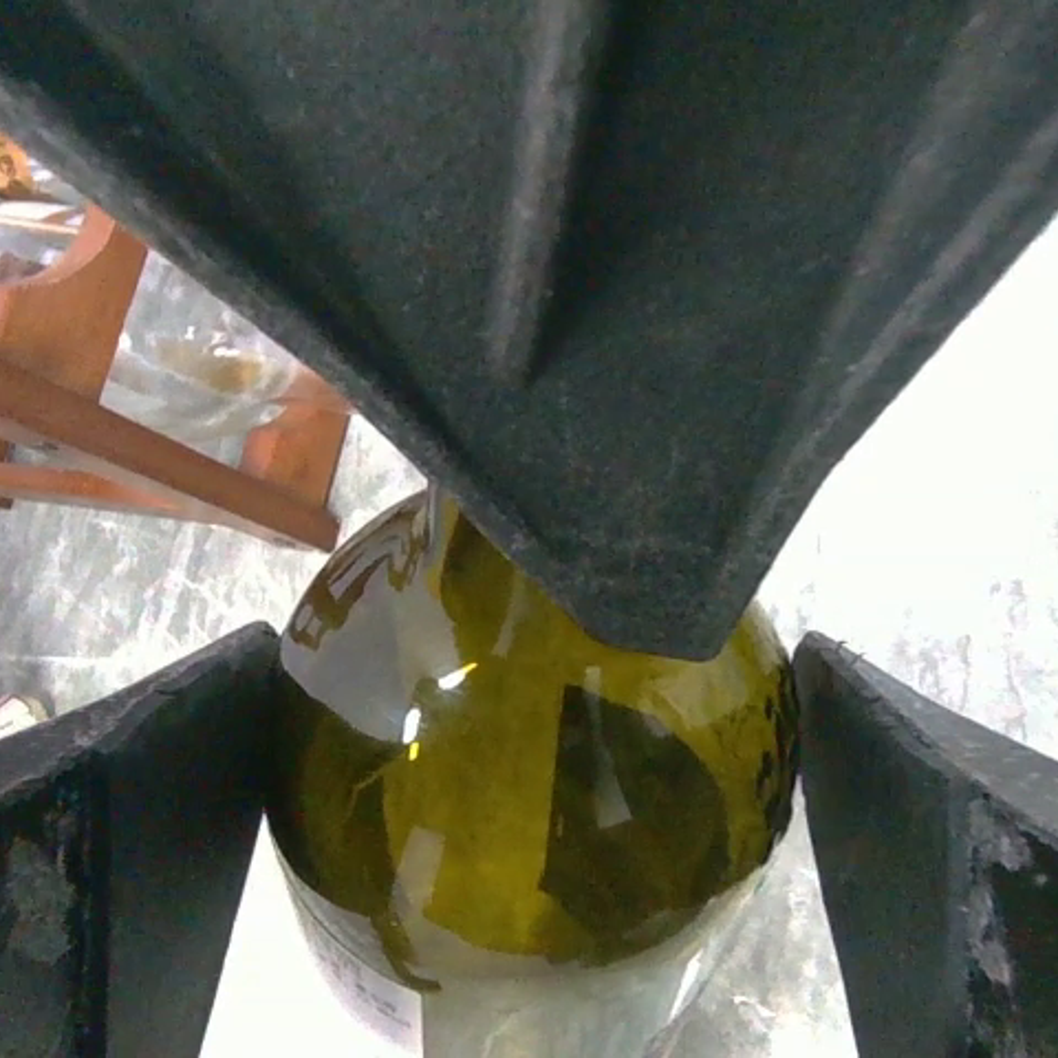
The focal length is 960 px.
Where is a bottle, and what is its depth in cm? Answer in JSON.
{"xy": [527, 799], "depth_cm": 10.6}
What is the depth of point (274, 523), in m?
0.354
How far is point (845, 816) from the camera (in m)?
0.118
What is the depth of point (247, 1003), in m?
0.344
